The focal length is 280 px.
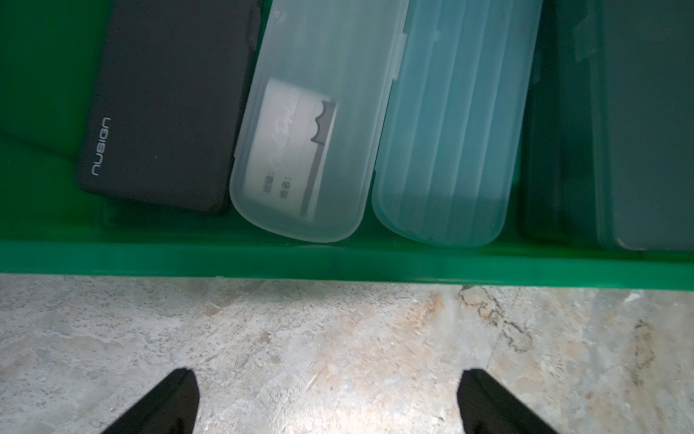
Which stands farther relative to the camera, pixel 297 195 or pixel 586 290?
pixel 586 290

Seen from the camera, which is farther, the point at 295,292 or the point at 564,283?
the point at 295,292

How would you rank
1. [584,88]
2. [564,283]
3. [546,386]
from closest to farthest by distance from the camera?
[564,283] < [584,88] < [546,386]

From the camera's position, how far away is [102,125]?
0.417ft

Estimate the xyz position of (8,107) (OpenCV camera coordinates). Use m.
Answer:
(-0.136, -0.041, 0.103)

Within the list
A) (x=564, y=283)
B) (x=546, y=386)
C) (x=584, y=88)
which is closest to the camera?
(x=564, y=283)

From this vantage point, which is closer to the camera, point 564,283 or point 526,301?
point 564,283

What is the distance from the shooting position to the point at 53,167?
0.121 m

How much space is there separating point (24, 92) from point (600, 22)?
258 mm

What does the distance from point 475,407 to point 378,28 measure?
0.173 m

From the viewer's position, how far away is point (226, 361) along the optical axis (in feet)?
0.500

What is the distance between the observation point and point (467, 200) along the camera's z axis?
0.520 ft

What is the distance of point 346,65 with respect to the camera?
6.11 inches

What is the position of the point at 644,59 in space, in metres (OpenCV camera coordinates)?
(0.137, -0.068, 0.138)

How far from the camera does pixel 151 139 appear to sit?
0.429 ft

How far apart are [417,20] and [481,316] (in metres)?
0.170

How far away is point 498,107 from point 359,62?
0.274 ft

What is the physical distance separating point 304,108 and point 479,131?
0.327ft

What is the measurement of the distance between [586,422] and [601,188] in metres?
0.151

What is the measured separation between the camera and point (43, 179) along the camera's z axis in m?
0.116

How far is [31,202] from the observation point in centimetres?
11.1

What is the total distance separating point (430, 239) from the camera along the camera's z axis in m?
0.154

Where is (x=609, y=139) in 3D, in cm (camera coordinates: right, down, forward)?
(11.9, -3.3, 13.4)
